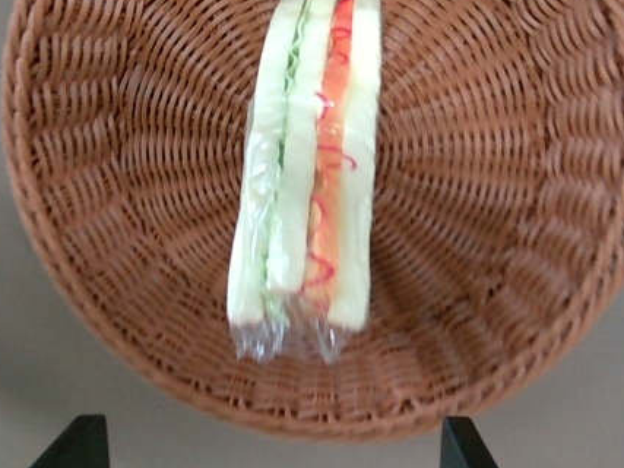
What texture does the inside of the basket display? A woven, ribbed texture.
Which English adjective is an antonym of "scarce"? Abundant.
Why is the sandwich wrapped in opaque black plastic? The wrapping is transparent, not black.
i need the depth for pixel x=236, y=397 Approximately 11.8 in
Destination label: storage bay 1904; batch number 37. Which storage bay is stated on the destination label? The label states storage bay 1904.
Who's closer to the camera, the basket at x=520, y=179 or pixel x=18, y=306? The basket at x=520, y=179
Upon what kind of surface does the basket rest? The basket rests on a plain grey surface.
